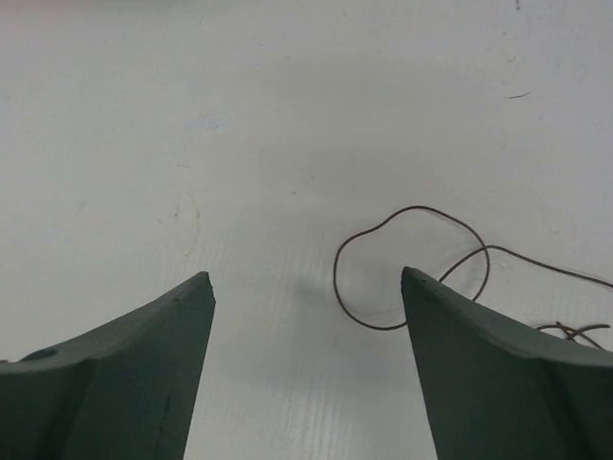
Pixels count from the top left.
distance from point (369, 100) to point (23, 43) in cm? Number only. 29.4
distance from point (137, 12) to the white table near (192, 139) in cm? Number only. 12.4
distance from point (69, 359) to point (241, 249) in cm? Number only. 19.2
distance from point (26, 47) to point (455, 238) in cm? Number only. 37.2
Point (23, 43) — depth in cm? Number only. 32.3
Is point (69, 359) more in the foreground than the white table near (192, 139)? yes
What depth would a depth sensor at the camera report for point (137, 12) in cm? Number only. 31.0
